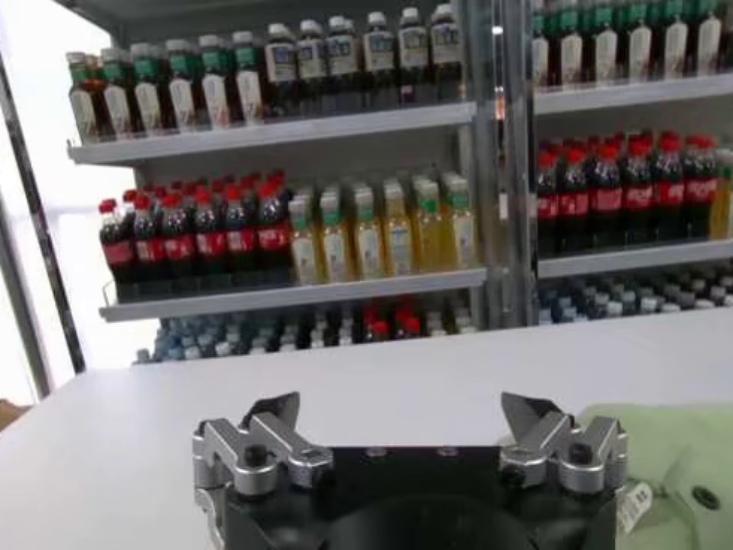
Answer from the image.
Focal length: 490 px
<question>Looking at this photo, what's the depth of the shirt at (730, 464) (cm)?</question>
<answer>That's 33.4 cm.</answer>
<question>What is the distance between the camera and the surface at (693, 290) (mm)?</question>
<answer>I'd say 1241 mm.</answer>
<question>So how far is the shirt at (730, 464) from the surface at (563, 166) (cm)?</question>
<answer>Around 87.1 cm.</answer>
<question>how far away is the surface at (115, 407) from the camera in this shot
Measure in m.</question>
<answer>Its depth is about 0.509 m.</answer>
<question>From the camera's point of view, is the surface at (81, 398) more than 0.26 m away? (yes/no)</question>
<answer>Yes.</answer>
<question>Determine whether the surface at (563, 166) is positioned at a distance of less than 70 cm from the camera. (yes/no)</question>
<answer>No.</answer>
